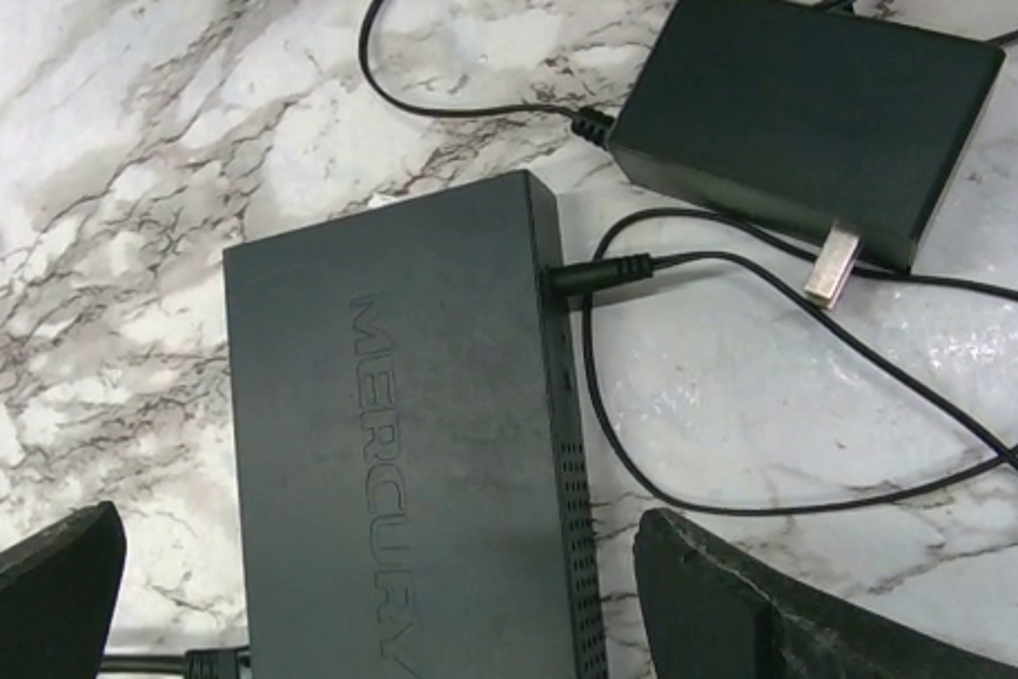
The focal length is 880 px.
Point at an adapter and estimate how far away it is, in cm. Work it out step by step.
Location: (800, 121)
Endpoints: (649, 60), (956, 162)
Apparent span = √((956 − 649)² + (162 − 60)²) = 324 px
Actual span ≈ 7.0 cm
Depth = focal length × actual span ÷ apparent span = 880 × 7.0 ÷ 324 = 19.0 cm
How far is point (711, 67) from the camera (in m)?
0.200
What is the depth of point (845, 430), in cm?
21.1
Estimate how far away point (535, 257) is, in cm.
22.4
